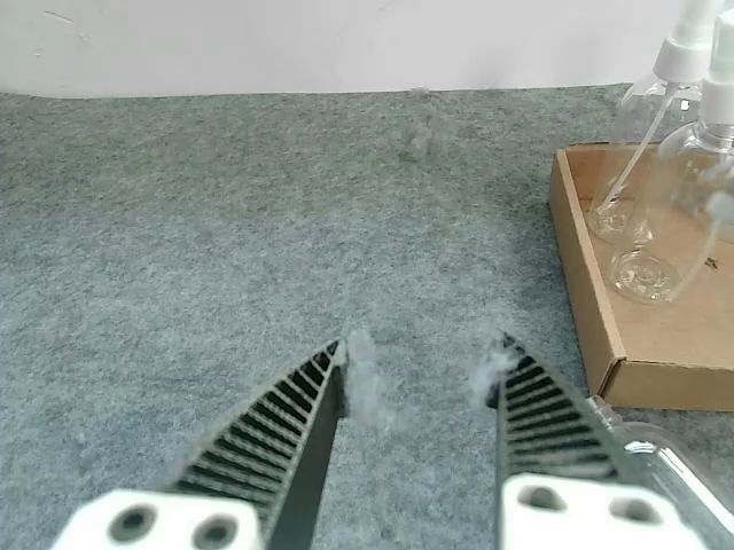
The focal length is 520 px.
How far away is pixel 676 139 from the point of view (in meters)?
0.228

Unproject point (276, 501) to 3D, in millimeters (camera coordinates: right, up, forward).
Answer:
(-14, -35, 81)

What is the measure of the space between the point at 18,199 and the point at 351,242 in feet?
0.859

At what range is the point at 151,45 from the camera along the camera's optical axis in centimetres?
44.8

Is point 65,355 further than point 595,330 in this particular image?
Yes

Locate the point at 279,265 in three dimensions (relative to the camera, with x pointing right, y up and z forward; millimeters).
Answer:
(-54, 6, 323)

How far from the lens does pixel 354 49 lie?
1.402 ft

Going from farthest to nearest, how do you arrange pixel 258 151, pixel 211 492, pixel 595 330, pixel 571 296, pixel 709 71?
1. pixel 258 151
2. pixel 571 296
3. pixel 595 330
4. pixel 709 71
5. pixel 211 492

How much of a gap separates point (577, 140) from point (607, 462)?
1.111ft

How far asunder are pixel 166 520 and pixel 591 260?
0.747 ft

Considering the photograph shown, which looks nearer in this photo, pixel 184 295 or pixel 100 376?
pixel 100 376

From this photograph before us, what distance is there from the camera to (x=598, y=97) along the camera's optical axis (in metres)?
0.412

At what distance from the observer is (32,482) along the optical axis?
0.244 m

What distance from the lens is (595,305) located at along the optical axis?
236mm

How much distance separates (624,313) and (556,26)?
0.792ft

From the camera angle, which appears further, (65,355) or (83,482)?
(65,355)

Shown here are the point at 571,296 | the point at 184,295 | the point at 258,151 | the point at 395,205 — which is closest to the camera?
the point at 571,296

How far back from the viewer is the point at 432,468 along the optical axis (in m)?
0.232

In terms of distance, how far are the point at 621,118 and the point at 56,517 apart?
335mm

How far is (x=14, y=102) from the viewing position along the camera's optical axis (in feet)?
1.613

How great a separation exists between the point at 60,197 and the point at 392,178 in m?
0.248

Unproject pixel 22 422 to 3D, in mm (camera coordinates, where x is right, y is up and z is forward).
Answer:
(-177, -76, 266)

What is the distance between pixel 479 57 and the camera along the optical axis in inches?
16.50
